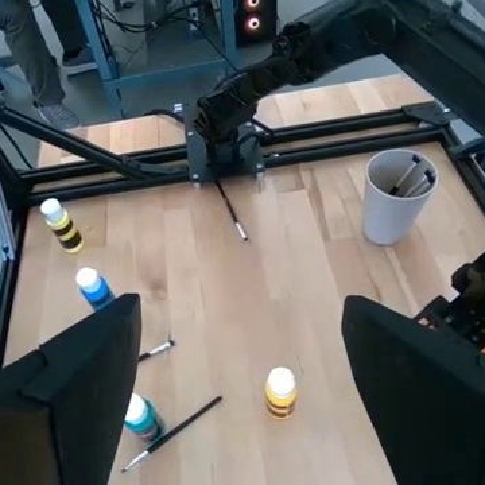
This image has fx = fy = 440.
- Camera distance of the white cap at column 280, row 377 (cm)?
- 44.3cm
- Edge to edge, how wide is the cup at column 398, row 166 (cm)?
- 7.5cm
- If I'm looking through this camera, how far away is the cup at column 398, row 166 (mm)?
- 578mm
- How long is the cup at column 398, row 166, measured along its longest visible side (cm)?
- 12.1cm
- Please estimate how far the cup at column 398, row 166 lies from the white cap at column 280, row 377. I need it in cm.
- 32.6cm
